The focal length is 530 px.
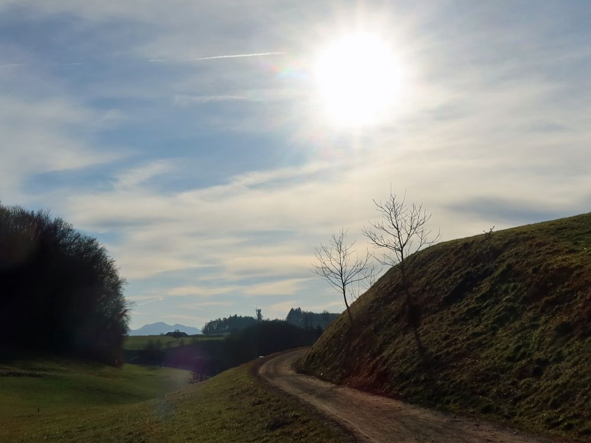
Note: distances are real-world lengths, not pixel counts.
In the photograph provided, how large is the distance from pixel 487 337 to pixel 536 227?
12902 millimetres

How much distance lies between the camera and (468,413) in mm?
20125

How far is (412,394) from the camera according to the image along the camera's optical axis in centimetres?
2428

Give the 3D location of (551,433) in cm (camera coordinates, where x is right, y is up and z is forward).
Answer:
(788, -652, 1628)

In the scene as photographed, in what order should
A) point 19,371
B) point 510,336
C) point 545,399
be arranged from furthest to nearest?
point 19,371 → point 510,336 → point 545,399

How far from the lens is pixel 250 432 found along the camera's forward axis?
69.9 feet

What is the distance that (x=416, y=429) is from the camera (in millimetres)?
18469

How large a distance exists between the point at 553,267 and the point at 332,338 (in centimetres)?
1989

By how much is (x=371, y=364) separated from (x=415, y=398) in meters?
7.44

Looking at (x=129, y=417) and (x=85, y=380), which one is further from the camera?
(x=85, y=380)

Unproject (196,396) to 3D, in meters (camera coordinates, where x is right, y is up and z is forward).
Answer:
(-6.62, -11.72, 35.41)

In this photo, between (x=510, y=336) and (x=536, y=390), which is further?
(x=510, y=336)

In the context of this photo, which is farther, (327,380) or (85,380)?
(85,380)

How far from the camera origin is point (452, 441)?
1656 centimetres

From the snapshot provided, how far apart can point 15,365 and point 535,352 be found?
58.4 meters

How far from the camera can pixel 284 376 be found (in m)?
37.0

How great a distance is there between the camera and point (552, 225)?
1329 inches

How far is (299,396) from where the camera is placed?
89.6ft

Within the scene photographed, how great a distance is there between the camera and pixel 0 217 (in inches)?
3009

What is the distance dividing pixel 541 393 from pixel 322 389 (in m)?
13.5

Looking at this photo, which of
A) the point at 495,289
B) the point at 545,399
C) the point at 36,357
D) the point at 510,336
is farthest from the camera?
the point at 36,357

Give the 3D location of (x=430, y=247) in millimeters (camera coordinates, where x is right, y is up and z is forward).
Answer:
(10771, -2098, 42219)

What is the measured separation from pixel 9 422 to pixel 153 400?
32.0ft
